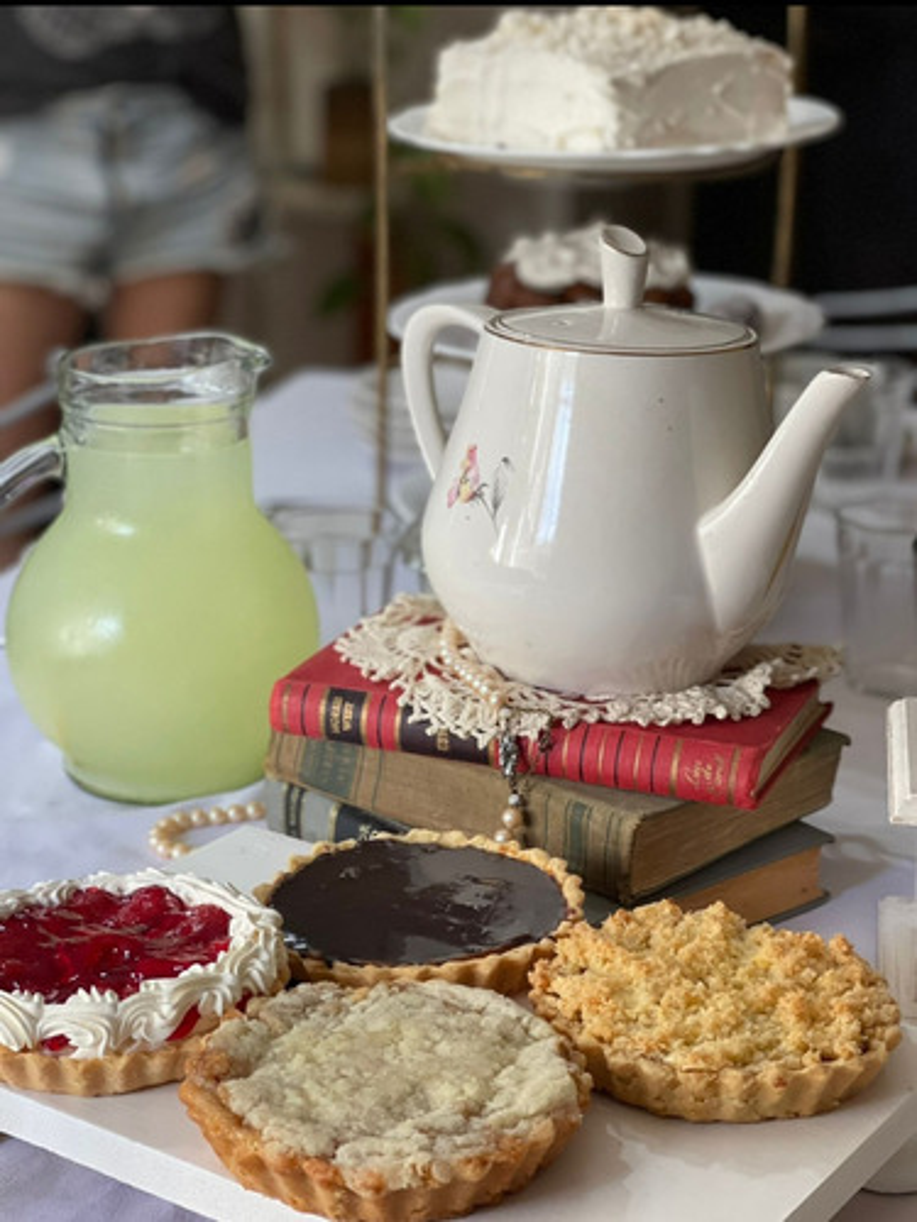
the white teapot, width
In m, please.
0.170 m
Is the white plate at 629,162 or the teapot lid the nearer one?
the teapot lid
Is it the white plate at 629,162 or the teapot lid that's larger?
the white plate
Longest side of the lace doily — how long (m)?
0.191 m
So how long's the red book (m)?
0.193 m
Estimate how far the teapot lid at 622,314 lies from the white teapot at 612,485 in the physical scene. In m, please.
0.071 m
